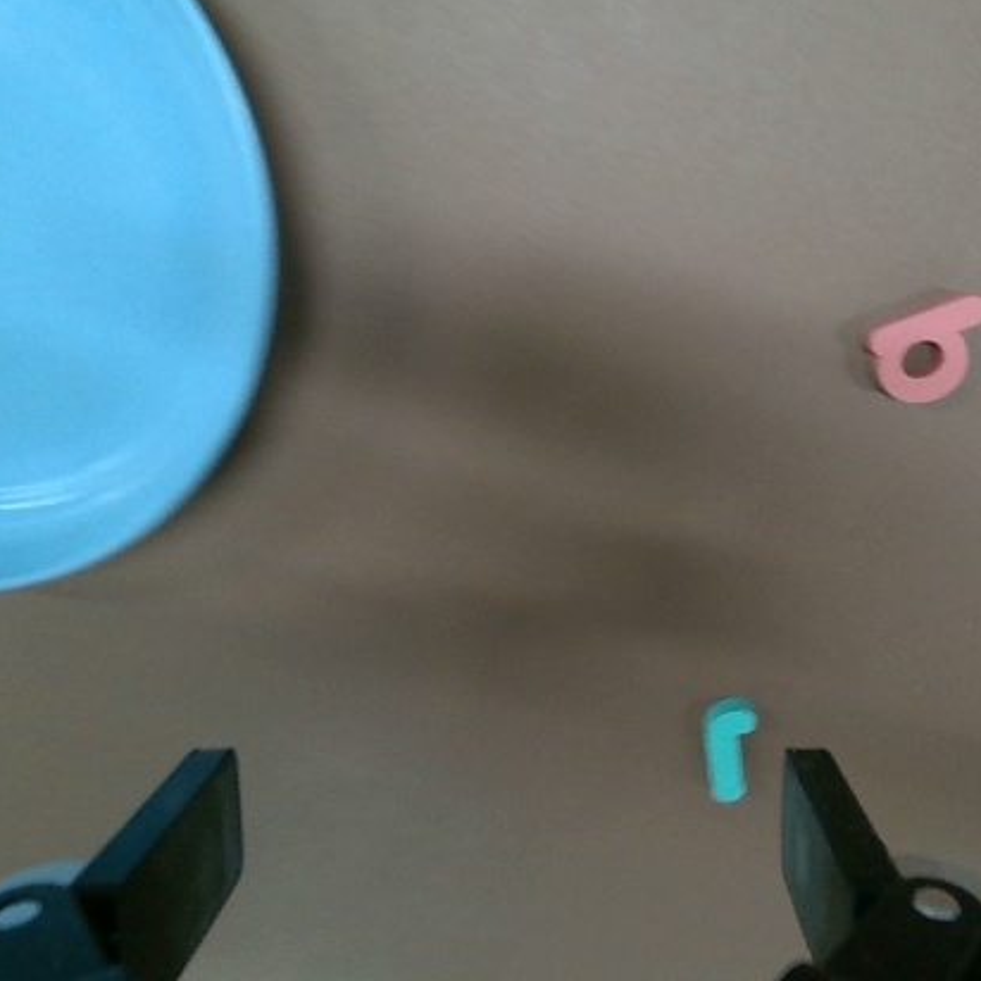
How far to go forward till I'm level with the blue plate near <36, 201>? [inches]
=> Around 3.3 in to go.
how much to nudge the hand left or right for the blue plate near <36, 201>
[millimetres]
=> About 128 mm to the left, I think.
